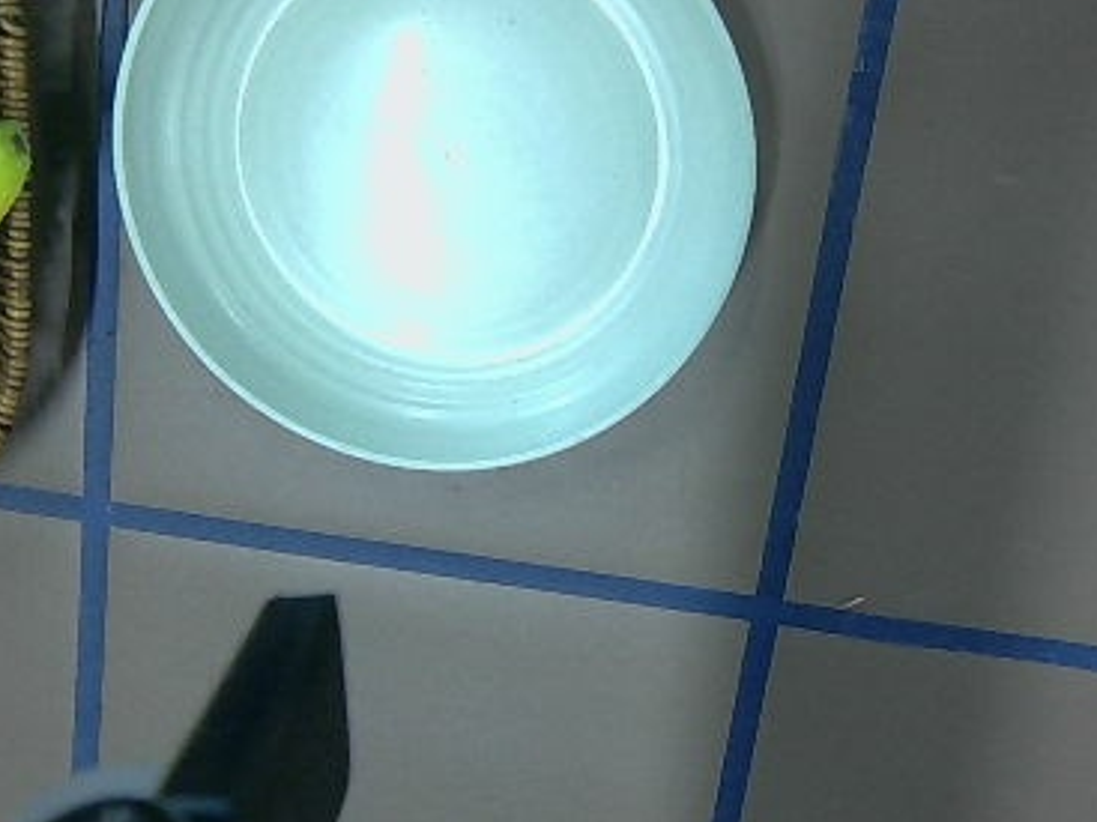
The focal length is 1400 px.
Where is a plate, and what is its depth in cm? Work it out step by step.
Location: (434, 136)
Endpoints: (115, 149), (754, 149)
Apparent size = 754 - 115 = 639 px
Physical size ≈ 19.6 cm
Distance = focal length * physical size / apparent size = 1400 * 19.6 / 639 = 42.9 cm
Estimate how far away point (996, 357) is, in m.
0.464
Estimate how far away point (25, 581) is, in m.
0.501
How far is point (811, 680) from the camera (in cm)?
50.0
